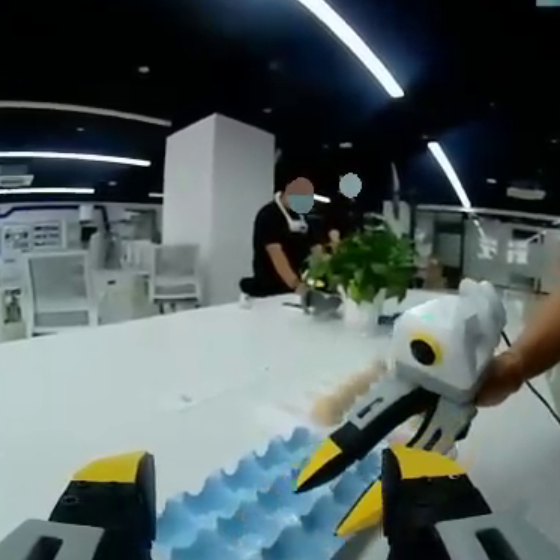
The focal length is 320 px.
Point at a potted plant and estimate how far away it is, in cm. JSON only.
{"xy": [371, 267], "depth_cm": 89.2}
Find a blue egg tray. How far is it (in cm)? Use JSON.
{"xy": [243, 523], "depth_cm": 22.0}
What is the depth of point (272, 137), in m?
3.741
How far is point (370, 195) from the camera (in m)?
4.907
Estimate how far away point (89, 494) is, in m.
0.067
